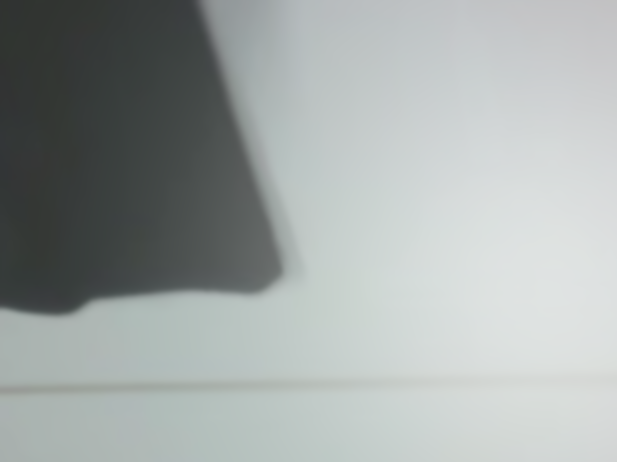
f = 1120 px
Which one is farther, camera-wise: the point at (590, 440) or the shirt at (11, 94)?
The point at (590, 440).
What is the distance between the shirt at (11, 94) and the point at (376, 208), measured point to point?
0.100 m.
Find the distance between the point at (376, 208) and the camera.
0.310 m.
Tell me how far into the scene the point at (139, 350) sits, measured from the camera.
0.366 m.
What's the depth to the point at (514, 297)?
0.321 m.
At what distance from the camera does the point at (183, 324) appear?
0.355 m.
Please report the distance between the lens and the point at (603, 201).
0.293 m.
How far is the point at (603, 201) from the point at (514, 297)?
0.043 m.
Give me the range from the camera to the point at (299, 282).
0.333 m.
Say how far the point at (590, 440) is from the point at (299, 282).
0.109 m.
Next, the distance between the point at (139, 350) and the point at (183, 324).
0.021 m.
